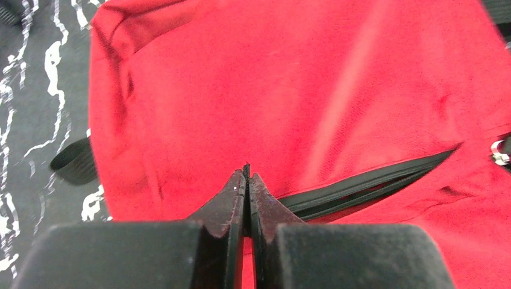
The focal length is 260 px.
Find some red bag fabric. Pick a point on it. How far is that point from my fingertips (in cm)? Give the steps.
Where the fingertips would meet: at (246, 178), depth ≈ 14.9 cm
Red bag fabric: at (325, 90), depth ≈ 19.4 cm
Ahead = object depth - fingertip depth = 19.4 - 14.9 = 4.5 cm
Right of the fingertips ≈ 5.8 cm
Down from the fingertips ≈ -6.0 cm
Total distance = sqrt(ahead^2 + right^2 + down^2) = sqrt(4.5^2 + 5.8^2 + (-6.0)^2) = 9.5 cm
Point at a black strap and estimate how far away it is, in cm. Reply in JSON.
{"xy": [73, 165], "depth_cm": 24.5}
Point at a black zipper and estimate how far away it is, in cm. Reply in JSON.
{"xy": [313, 204], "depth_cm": 19.9}
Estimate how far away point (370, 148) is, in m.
0.19
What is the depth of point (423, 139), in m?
0.19
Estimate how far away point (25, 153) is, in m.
0.26
